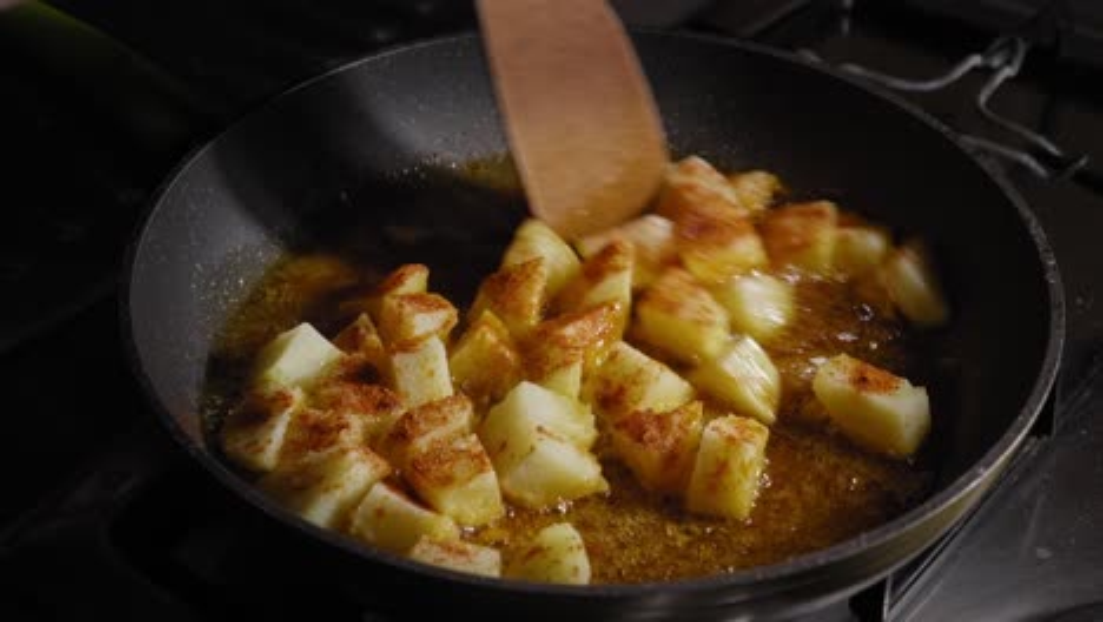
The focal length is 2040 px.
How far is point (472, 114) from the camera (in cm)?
83.9
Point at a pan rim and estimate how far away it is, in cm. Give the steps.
Pixel: (644, 587)
Opposite edges: (121, 333), (1040, 411)
Span in the image = √((1040 − 121)² + (411 − 333)²) = 922 px
Physical span ≈ 27.0 cm
Depth = focal length × physical span / span in the image = 2040 × 27.0 / 922 = 59.7 cm
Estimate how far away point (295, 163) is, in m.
0.803
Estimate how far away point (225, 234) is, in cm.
76.6
